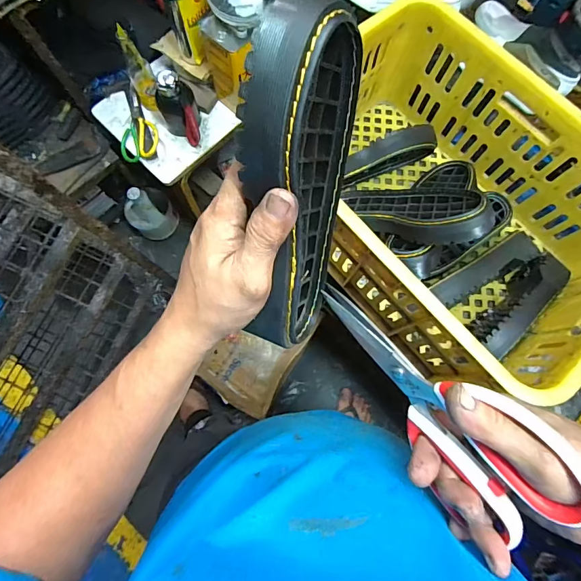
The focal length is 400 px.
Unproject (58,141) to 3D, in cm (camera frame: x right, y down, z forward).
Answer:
(-63.2, -41.1, 104.0)

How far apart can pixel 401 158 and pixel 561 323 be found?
1.231 ft

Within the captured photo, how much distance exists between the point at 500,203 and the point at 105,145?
0.963 metres

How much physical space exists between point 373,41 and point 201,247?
20.20 inches

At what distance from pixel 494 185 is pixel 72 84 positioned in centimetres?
99.1

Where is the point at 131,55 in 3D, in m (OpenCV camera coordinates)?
(-0.340, -0.503, 0.793)

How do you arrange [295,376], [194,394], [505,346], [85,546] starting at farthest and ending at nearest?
1. [295,376]
2. [194,394]
3. [505,346]
4. [85,546]

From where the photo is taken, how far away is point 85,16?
95.3 centimetres

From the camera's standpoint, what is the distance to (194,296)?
0.278 m

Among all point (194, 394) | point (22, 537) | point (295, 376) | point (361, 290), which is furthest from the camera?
point (295, 376)

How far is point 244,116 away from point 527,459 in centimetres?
26.7

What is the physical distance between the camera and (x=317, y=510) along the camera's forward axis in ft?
0.997

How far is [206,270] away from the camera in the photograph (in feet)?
0.881

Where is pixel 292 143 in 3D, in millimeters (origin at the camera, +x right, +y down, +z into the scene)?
(1, -89, 229)

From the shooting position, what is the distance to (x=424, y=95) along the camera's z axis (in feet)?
2.284

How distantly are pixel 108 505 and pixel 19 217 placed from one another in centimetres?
85.3

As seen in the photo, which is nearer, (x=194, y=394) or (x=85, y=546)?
(x=85, y=546)

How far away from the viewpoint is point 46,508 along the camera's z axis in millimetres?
295

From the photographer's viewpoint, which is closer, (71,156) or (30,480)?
(30,480)

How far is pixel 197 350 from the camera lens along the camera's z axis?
0.293 m

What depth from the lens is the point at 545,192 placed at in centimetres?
63.7

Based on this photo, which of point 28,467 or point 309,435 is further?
point 309,435

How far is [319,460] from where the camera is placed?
1.123 ft
